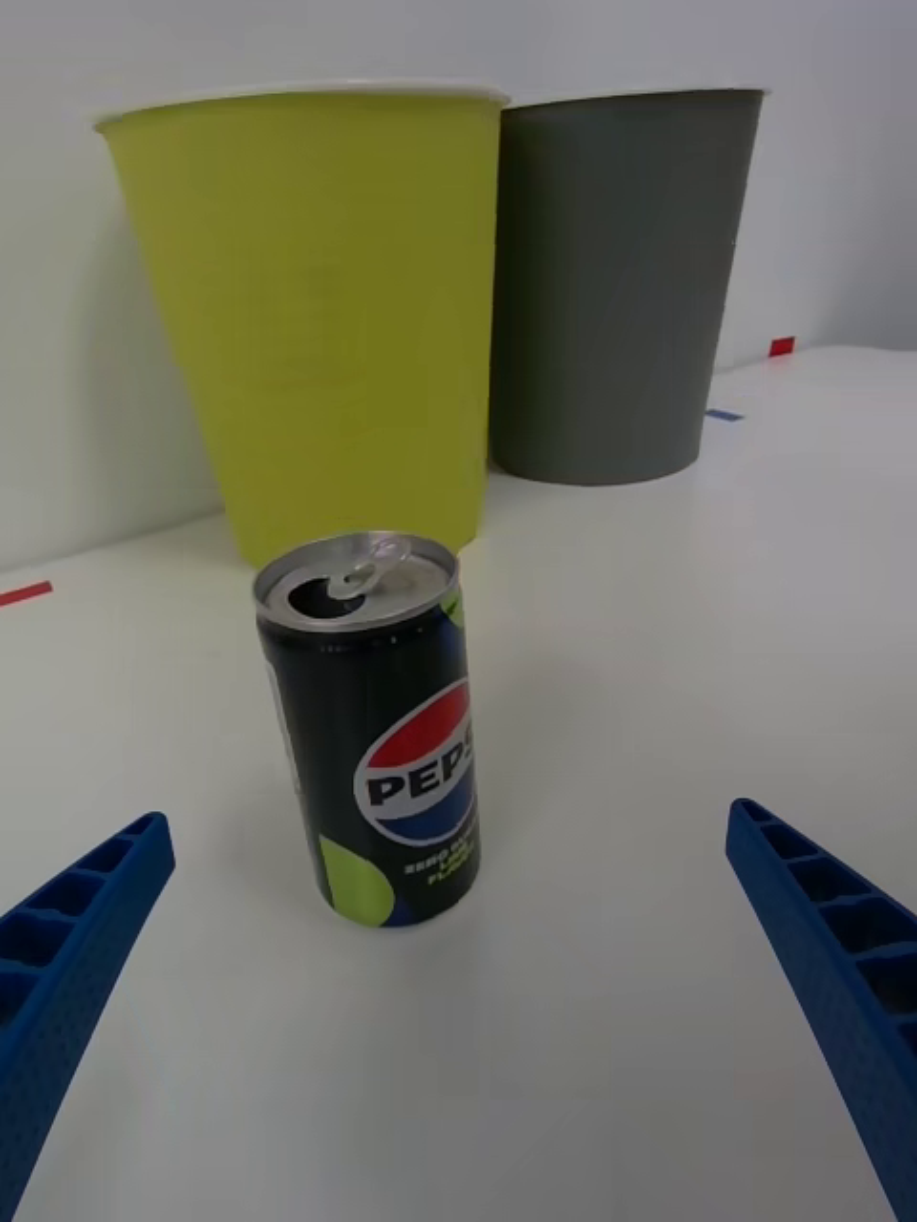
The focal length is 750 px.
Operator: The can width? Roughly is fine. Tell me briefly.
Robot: Probably around 2 inches.
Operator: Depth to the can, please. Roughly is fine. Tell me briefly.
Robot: About 7 inches.
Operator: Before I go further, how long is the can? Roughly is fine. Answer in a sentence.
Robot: It measures roughly 4 inches.
